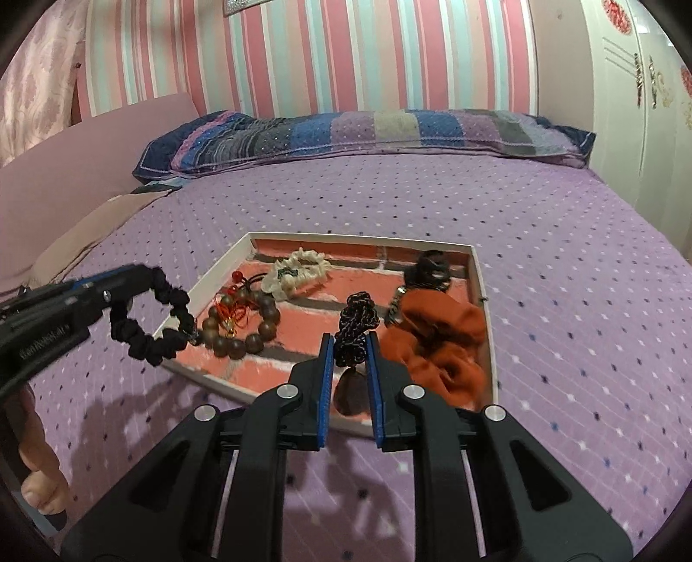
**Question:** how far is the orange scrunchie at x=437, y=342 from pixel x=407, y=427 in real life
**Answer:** Somewhere around 124 millimetres.

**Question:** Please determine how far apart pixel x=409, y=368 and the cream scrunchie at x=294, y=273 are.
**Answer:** They're about 196 millimetres apart.

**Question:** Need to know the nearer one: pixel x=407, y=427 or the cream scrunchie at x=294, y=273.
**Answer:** Pixel x=407, y=427 is closer to the camera.

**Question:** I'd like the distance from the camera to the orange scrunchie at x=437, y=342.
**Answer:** It's about 178 millimetres away.

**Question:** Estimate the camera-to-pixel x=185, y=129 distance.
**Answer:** I'd say 1151 millimetres.

